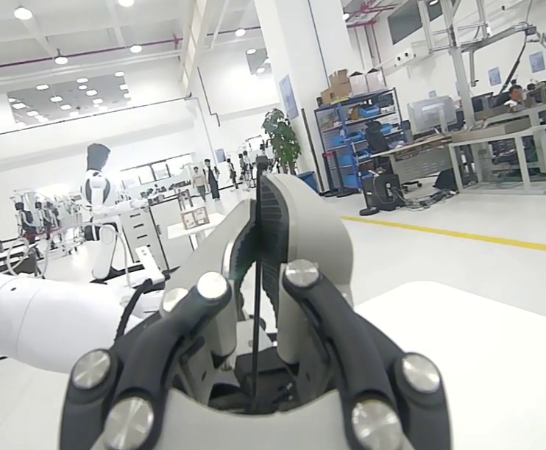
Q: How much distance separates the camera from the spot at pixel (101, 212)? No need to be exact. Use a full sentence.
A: In camera coordinates, the spot at pixel (101, 212) has a depth of 9 feet.
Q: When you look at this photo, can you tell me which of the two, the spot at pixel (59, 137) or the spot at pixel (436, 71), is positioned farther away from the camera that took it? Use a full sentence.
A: Between the spot at pixel (59, 137) and the spot at pixel (436, 71), the greater distance from the camera belongs to the spot at pixel (59, 137).
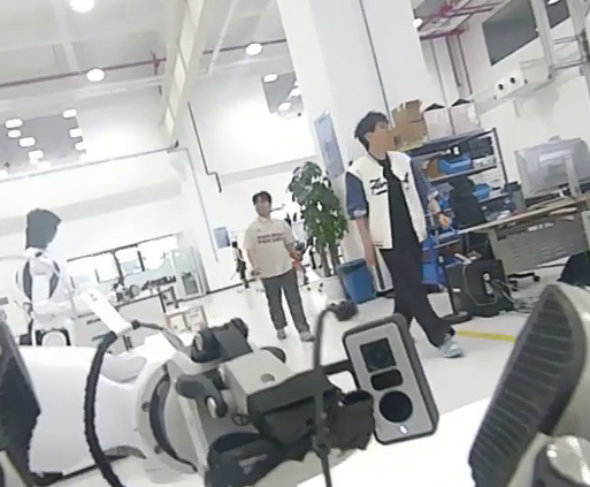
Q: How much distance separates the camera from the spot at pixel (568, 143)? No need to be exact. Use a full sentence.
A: In camera coordinates, the spot at pixel (568, 143) has a depth of 14 feet.
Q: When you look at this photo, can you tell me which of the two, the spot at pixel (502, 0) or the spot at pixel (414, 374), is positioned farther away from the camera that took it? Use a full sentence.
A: Between the spot at pixel (502, 0) and the spot at pixel (414, 374), the greater distance from the camera belongs to the spot at pixel (502, 0).
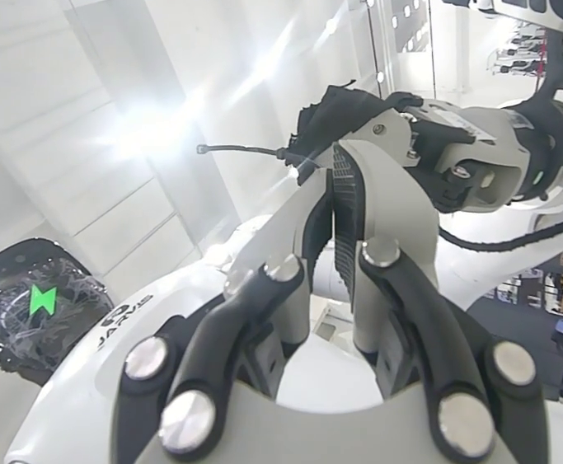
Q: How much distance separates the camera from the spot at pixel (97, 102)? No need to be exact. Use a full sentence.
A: In camera coordinates, the spot at pixel (97, 102) has a depth of 14 feet.
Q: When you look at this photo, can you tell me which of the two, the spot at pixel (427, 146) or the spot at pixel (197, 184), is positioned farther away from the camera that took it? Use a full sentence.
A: Between the spot at pixel (427, 146) and the spot at pixel (197, 184), the greater distance from the camera belongs to the spot at pixel (197, 184).
